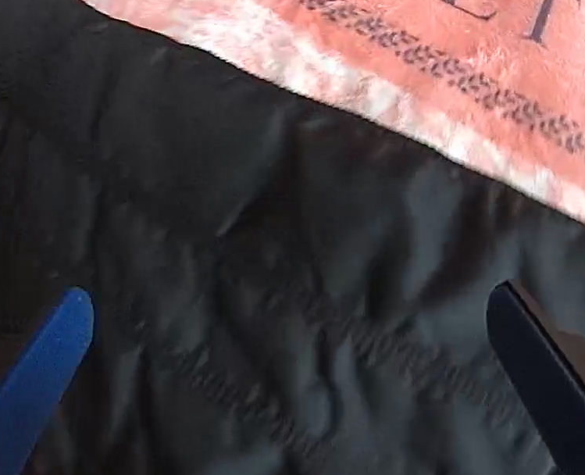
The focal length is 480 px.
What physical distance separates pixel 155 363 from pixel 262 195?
0.070m

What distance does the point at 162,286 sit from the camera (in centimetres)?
15.8

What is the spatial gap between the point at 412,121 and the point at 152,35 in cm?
12.6

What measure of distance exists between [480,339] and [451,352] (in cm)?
1.1

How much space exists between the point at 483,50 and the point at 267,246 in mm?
118

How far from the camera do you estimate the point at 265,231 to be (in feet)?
0.541

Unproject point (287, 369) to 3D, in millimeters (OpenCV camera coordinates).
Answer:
(-2, 41, 145)

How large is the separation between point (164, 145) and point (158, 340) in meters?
0.074

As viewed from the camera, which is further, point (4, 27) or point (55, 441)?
point (4, 27)

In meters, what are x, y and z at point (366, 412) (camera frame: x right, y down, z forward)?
(0.022, 0.054, 0.138)

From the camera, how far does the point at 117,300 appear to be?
160 millimetres

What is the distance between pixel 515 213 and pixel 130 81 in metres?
0.166

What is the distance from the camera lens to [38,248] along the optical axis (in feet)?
0.557

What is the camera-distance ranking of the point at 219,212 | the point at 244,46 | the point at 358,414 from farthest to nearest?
the point at 244,46 > the point at 219,212 > the point at 358,414

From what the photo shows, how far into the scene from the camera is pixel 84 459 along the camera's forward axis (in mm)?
150

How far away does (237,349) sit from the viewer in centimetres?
15.0

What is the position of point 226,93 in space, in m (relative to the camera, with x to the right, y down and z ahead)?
(-0.027, -0.058, 0.188)

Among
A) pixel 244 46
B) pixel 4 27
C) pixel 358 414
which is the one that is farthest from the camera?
pixel 4 27

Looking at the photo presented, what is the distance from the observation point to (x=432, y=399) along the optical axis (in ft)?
0.450

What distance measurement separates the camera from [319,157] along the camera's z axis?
17.4cm

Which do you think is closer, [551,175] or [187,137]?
[551,175]

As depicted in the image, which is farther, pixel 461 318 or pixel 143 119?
pixel 143 119

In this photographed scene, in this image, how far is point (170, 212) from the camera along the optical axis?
0.545 feet
